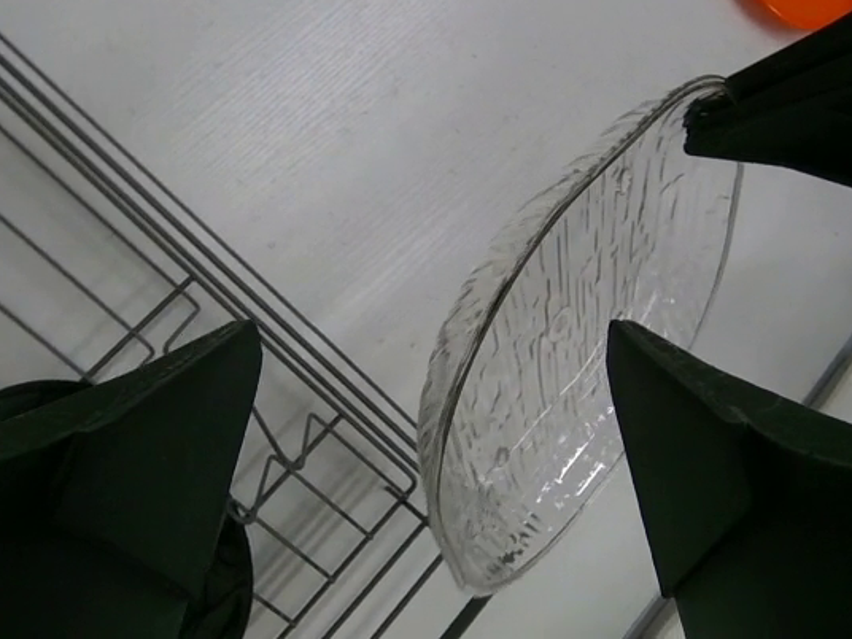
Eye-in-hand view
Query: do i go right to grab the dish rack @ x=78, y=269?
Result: nope
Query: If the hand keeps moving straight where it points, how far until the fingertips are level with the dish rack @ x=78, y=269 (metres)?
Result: approximately 0.119 m
